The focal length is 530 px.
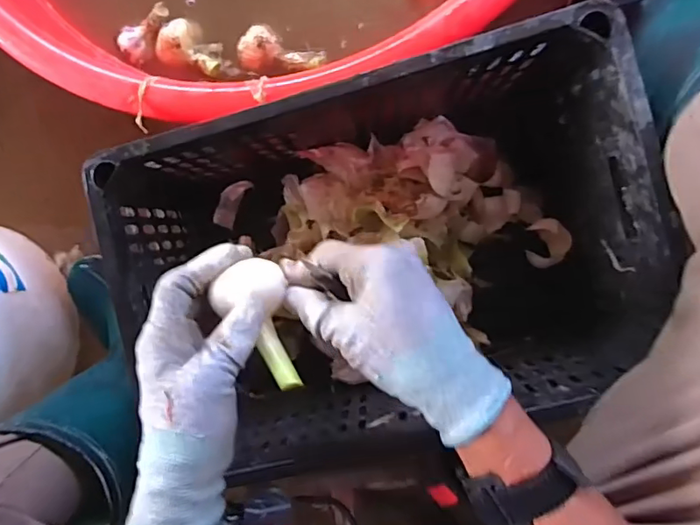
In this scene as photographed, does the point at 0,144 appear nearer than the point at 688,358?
No

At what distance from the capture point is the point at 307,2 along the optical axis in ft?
1.772

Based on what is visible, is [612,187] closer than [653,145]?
No

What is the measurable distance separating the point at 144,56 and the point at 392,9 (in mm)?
261

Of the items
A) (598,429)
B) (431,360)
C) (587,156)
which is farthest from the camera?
(587,156)

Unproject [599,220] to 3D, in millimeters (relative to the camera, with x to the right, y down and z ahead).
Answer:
(217, -38, 491)

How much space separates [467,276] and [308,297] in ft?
1.006

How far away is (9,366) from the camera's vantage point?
518 millimetres

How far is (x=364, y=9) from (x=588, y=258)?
0.331m

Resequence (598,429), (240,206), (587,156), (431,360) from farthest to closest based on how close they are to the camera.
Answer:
(240,206) → (587,156) → (598,429) → (431,360)

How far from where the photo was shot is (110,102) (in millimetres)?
451

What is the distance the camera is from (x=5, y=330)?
0.520 metres

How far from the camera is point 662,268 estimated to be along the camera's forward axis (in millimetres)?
417

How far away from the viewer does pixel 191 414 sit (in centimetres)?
28.0

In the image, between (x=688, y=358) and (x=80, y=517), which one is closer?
(x=688, y=358)

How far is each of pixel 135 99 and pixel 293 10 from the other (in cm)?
19.8

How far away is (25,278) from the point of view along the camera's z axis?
579mm

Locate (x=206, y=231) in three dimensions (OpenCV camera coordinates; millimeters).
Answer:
(-170, -36, 613)

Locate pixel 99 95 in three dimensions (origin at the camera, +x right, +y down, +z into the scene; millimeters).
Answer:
(-222, -148, 450)

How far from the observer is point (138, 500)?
11.44 inches

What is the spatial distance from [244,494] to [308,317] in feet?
0.384

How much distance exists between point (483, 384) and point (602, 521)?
0.304ft

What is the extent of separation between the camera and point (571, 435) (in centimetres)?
39.9
